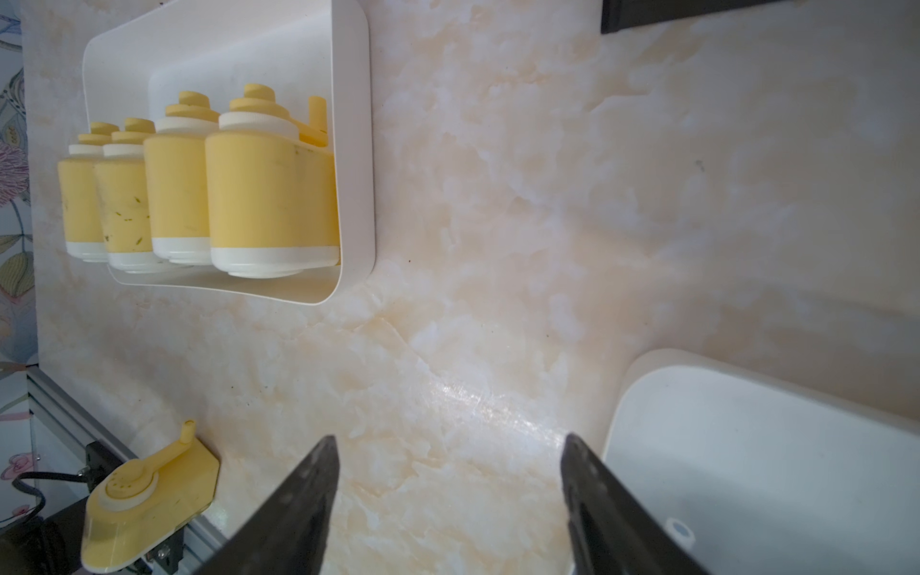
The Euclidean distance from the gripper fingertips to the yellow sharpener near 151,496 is 32.3 cm.
